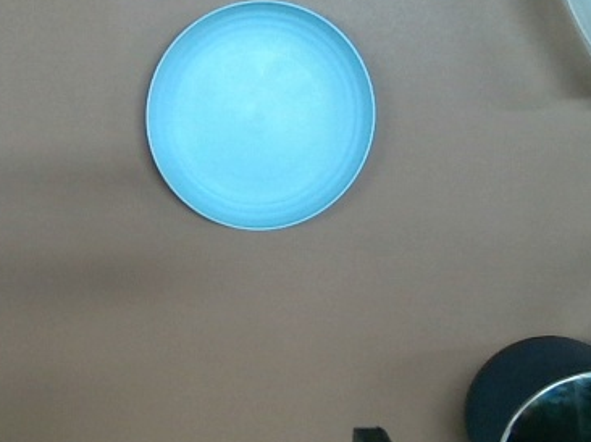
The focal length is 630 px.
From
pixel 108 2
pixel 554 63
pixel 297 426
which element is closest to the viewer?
pixel 108 2

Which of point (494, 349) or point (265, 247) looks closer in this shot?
point (265, 247)

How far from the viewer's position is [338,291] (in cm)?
61.0

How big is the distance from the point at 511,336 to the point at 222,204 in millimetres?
314

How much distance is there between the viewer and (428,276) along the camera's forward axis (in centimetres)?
61.9

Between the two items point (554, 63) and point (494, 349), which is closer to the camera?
point (554, 63)

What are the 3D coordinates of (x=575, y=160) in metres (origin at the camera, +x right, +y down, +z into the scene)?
(0.256, -0.056, 0.613)

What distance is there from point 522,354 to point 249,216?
289 millimetres

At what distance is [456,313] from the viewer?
0.631m

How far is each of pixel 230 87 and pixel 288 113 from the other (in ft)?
0.187

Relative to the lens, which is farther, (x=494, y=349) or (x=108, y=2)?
(x=494, y=349)

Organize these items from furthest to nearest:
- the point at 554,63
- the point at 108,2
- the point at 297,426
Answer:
the point at 297,426 > the point at 554,63 > the point at 108,2

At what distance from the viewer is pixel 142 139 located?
554mm

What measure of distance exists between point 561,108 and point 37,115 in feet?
1.557

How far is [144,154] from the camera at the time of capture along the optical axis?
55.7 centimetres

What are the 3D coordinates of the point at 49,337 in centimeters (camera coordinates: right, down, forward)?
(-23.8, 11.4, 58.1)

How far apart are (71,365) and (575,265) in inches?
19.51

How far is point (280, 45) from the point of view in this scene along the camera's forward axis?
1.802ft

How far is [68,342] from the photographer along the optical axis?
584mm

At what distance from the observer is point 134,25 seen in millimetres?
531

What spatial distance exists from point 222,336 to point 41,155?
241 millimetres

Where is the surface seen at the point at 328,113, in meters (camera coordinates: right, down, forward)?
(0.028, -0.096, 0.568)

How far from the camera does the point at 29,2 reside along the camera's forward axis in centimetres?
51.4
